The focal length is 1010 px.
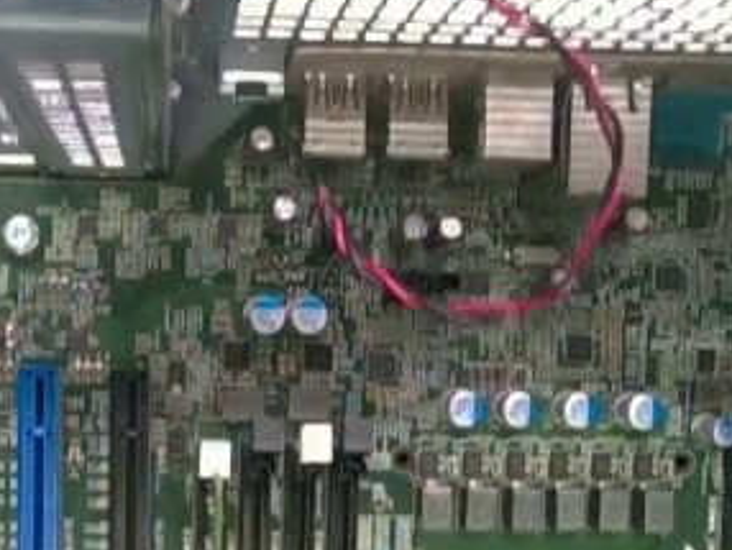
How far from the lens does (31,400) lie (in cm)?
21.1

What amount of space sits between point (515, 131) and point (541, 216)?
35 millimetres

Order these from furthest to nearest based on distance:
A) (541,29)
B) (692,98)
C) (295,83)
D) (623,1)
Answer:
(692,98) → (295,83) → (623,1) → (541,29)

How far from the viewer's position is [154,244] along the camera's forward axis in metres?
0.228

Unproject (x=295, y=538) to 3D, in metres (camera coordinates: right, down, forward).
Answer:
(-0.016, 0.060, 0.227)

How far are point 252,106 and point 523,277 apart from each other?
7.4cm

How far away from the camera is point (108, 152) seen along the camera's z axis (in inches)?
7.78

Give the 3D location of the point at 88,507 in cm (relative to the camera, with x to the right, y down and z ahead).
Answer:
(-6.3, 5.3, 22.0)

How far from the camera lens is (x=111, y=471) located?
216 mm

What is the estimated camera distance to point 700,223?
253 mm

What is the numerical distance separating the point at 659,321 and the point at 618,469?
3.6 cm

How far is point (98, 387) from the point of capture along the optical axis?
0.730 feet

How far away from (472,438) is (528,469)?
0.050ft

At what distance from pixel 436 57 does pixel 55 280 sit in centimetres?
9.4

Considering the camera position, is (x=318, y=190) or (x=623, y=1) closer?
(x=623, y=1)

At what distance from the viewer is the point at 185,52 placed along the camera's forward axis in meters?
0.202

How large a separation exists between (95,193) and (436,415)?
93 millimetres

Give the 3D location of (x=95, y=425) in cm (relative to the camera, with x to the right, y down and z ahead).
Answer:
(-6.1, 3.4, 22.2)

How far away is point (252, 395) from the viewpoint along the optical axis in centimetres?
22.4

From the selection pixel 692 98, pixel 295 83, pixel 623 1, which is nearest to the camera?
pixel 623 1

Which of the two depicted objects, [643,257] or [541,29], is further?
[643,257]

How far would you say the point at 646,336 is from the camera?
0.816ft

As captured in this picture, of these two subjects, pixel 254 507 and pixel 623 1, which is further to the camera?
pixel 254 507
